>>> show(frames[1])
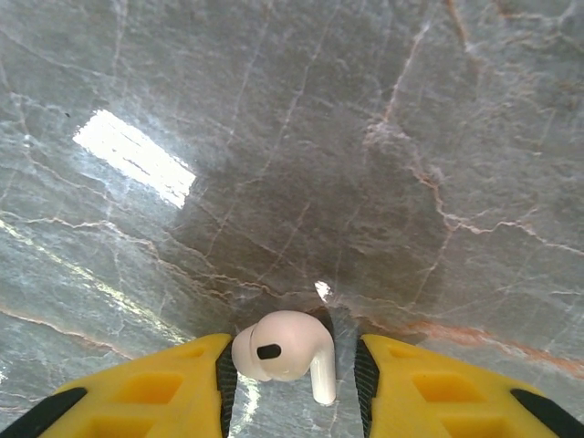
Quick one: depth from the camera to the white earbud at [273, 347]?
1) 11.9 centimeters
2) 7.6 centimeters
2)
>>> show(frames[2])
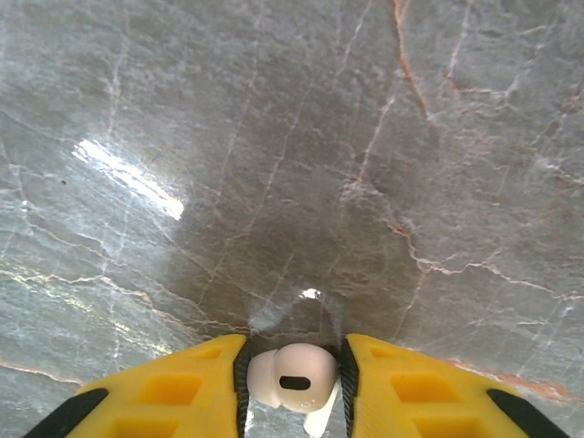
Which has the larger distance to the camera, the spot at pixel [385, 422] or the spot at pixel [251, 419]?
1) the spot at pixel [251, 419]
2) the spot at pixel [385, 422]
1)
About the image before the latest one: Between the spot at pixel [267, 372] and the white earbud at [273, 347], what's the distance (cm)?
0.7 centimeters
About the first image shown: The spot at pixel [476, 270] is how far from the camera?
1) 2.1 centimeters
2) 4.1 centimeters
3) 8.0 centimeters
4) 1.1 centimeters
3)
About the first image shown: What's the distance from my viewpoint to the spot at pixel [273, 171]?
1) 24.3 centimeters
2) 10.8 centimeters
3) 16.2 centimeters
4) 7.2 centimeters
4)
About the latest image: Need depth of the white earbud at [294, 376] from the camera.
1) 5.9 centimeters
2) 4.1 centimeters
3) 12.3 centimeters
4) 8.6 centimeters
4)
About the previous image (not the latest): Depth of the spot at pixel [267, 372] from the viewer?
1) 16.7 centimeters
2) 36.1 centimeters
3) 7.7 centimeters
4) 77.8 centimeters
3)
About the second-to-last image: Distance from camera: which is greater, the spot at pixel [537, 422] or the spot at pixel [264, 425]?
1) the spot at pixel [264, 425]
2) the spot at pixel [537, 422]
1)
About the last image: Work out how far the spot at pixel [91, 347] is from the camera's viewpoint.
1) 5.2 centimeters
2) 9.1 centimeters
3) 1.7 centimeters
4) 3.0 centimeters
2)
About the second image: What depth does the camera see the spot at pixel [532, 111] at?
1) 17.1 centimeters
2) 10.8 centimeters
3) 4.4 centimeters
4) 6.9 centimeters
4)
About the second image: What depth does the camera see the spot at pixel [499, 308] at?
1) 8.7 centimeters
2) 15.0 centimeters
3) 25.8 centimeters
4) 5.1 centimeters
1)
